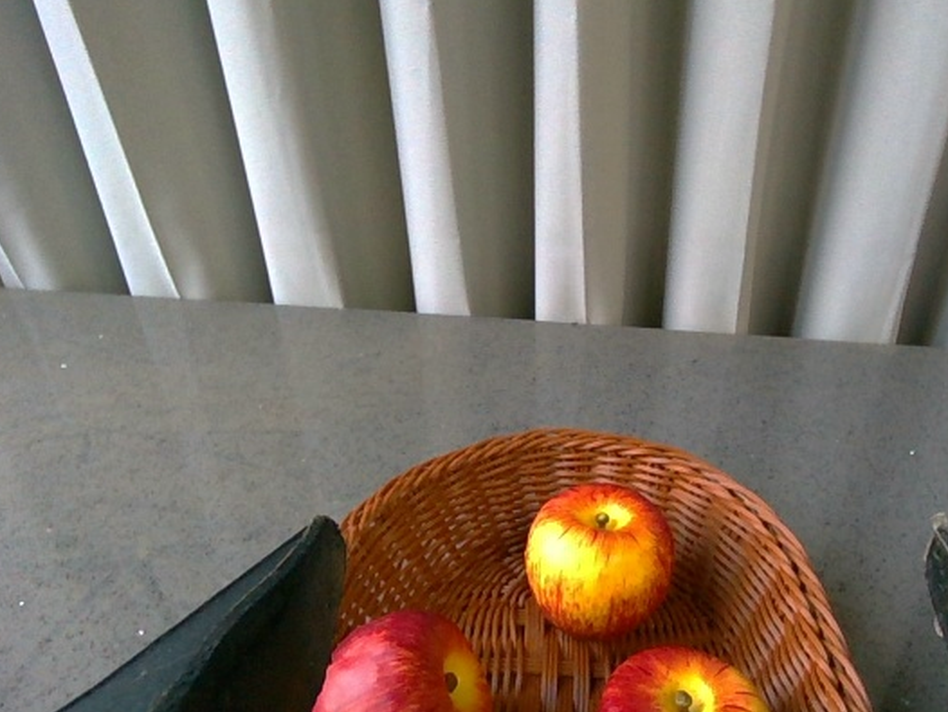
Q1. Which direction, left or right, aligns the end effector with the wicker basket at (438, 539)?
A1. left

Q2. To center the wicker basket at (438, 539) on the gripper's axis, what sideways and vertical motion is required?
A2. left: 7.7 cm and down: 20.1 cm

